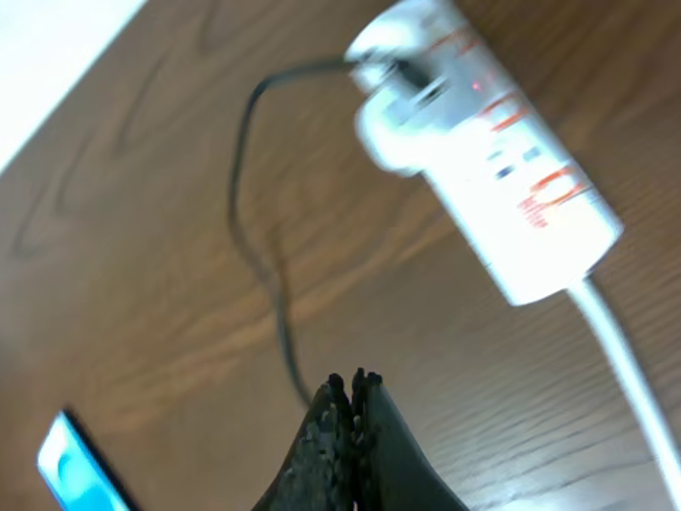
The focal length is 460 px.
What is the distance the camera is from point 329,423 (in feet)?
0.256

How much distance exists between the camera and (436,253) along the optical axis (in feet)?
1.010

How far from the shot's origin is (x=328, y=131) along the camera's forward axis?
0.348 m

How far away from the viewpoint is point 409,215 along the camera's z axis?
0.317 m

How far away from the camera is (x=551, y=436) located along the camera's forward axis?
27.2cm

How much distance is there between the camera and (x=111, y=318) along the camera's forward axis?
17.47 inches

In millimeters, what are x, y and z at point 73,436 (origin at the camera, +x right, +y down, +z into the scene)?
(-263, 178, 447)

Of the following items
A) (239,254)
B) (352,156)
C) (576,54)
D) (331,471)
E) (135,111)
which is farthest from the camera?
(135,111)

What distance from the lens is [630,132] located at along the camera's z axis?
261 millimetres

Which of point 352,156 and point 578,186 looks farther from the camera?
point 352,156

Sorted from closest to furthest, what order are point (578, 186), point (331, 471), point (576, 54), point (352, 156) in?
1. point (331, 471)
2. point (578, 186)
3. point (576, 54)
4. point (352, 156)

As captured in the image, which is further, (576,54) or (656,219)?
(576,54)

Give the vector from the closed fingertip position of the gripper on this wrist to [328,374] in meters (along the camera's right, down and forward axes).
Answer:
(-0.008, 0.052, 0.242)

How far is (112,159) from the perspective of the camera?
1.484ft

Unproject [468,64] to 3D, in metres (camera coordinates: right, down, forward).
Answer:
(0.078, -0.115, 0.277)

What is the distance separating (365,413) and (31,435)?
558mm

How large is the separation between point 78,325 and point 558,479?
0.444 meters

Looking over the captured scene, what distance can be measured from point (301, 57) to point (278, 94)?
0.033 metres

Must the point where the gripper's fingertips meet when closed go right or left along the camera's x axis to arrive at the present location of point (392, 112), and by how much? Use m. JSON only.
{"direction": "right", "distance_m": 0.031}

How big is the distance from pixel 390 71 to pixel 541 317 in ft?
0.577

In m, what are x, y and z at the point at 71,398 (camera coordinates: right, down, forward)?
(-0.274, 0.145, 0.464)

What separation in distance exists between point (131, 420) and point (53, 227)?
8.88 inches

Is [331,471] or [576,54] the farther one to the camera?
[576,54]

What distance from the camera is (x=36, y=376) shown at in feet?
1.611

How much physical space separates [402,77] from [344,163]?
8.8cm

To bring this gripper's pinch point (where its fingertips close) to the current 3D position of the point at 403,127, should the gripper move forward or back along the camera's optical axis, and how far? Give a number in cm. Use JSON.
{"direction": "forward", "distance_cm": 16.8}

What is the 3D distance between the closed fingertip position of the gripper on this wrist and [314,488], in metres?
0.036
